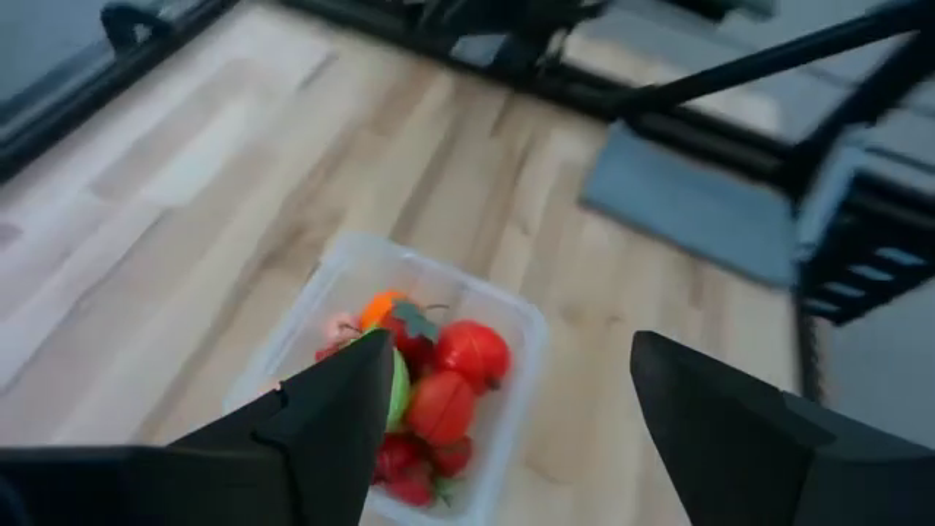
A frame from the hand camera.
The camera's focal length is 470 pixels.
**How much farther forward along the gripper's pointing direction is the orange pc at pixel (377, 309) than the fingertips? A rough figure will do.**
It's 23 centimeters.

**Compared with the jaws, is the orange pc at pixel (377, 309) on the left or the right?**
Going by the photo, left.

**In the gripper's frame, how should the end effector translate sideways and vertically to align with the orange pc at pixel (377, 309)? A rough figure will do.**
The gripper should go 8 centimeters to the left and 10 centimeters down.

